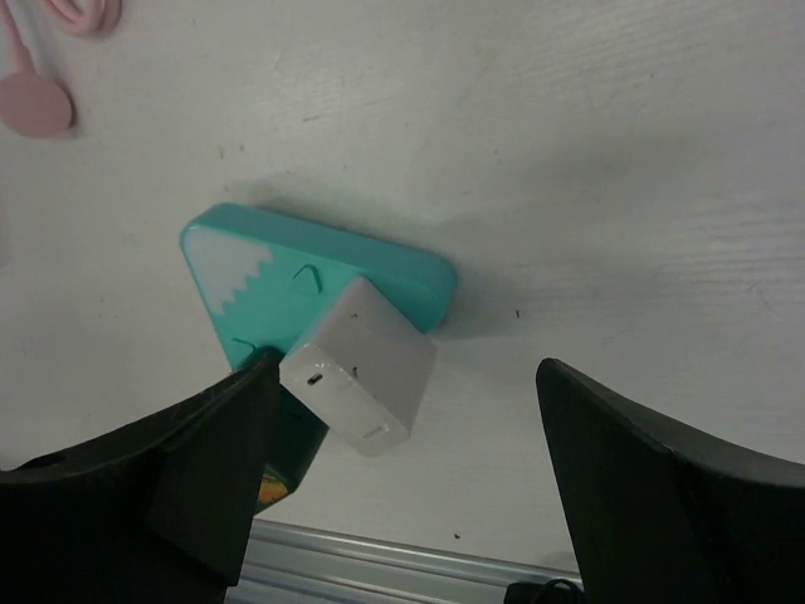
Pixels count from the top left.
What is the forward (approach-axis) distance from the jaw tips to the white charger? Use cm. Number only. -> 2.4
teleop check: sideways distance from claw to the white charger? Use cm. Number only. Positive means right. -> -1.9
